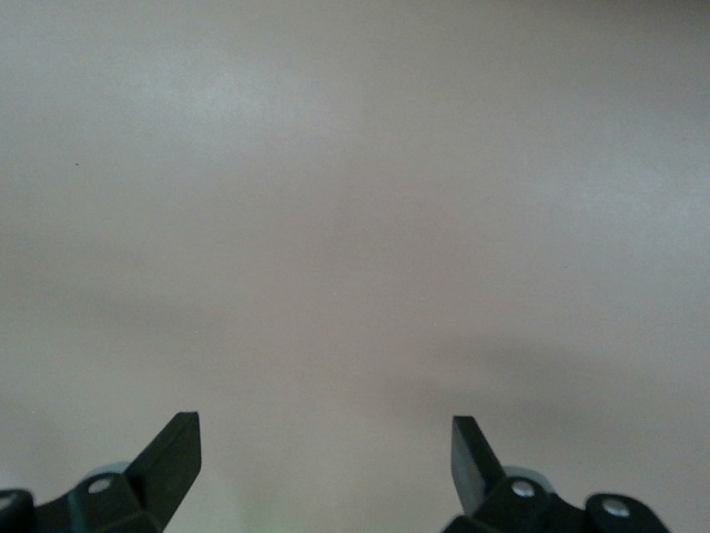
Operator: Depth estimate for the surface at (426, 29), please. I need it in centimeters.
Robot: approx. 50.0 cm
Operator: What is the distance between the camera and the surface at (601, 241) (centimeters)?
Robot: approx. 52.4 cm
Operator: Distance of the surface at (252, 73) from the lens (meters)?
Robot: approx. 0.519 m
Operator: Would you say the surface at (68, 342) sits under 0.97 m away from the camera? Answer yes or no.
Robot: yes
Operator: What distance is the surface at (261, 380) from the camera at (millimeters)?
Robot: approx. 578 mm
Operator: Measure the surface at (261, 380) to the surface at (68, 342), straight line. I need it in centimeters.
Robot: approx. 27.4 cm
